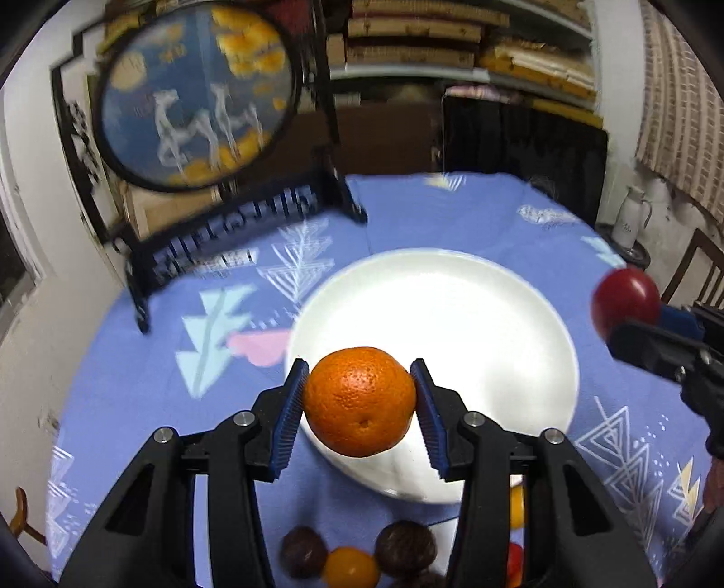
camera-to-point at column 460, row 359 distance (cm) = 23.7
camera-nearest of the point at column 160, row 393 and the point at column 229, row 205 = point at column 160, row 393
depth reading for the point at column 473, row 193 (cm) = 50.2
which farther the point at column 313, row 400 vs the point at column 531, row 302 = point at column 531, row 302
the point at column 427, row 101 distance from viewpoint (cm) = 89.1
